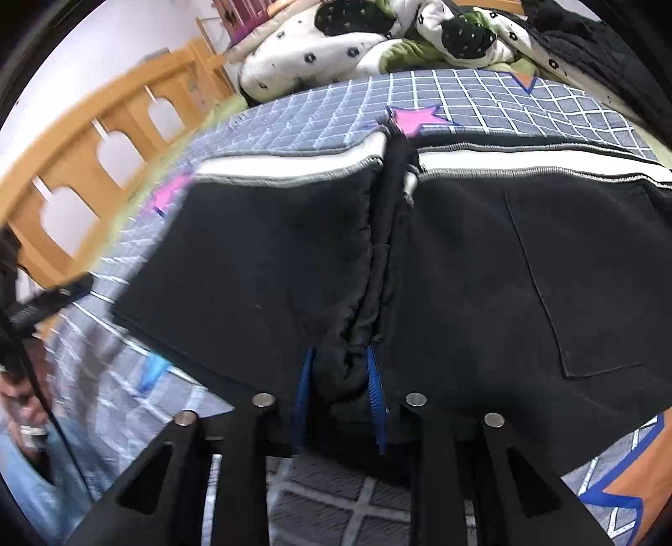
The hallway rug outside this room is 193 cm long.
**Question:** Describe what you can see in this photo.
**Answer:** A black garment with white stripes is spread out on a bed with a checked, star-patterned cover, and a gripper reaches in from the bottom. A wooden rail with oval cut-outs runs along the left, and a rumpled, patterned blanket lies at the far end. Part of a person's hand and another black device can be seen at the left edge.

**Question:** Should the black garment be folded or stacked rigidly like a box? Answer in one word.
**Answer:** Folded

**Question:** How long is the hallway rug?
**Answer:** 193 cm

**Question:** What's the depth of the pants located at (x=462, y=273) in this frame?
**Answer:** 134 mm

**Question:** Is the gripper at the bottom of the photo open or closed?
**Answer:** The gripper looks open, with its two jaws apart and some dark fabric between them.

